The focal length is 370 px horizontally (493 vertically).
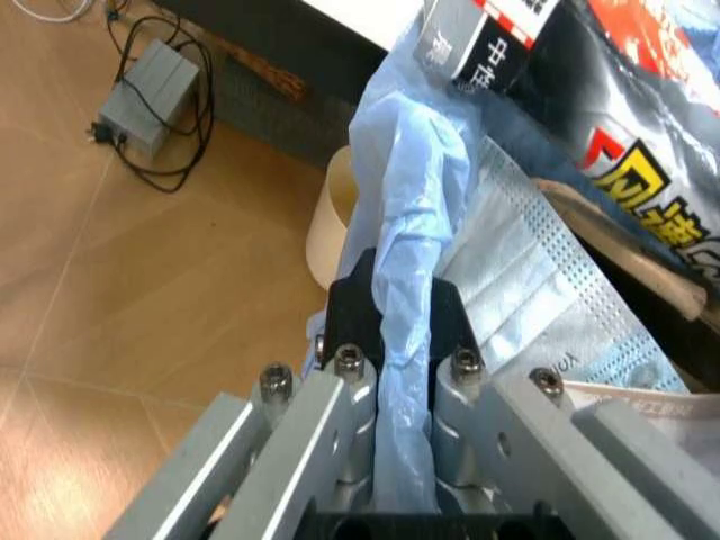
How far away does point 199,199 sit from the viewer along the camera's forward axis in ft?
3.011

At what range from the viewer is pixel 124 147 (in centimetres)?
87.4

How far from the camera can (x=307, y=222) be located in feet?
3.391

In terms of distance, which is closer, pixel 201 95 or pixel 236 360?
pixel 236 360

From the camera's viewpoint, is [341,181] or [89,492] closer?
[89,492]

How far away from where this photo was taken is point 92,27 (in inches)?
37.61

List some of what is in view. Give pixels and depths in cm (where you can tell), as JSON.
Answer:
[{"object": "black-and-red snack bag", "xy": [641, 147]}, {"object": "blue face mask", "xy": [540, 293]}, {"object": "power adapter", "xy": [147, 95], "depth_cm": 89.8}, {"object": "cream bucket", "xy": [333, 225], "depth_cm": 81.4}]

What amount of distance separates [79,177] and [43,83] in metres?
0.209

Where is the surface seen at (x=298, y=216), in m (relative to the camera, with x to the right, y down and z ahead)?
(-0.165, -0.116, 1.026)

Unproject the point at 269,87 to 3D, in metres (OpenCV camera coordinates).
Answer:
(-0.238, -0.375, 0.987)

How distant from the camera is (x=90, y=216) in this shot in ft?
2.610

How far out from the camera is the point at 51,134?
821mm

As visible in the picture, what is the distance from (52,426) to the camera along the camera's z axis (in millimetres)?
651

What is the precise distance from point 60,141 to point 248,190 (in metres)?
0.419

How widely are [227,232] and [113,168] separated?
0.279 metres

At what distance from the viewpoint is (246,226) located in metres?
0.947

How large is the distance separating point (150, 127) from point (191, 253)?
0.254m

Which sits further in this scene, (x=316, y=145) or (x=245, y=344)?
(x=316, y=145)
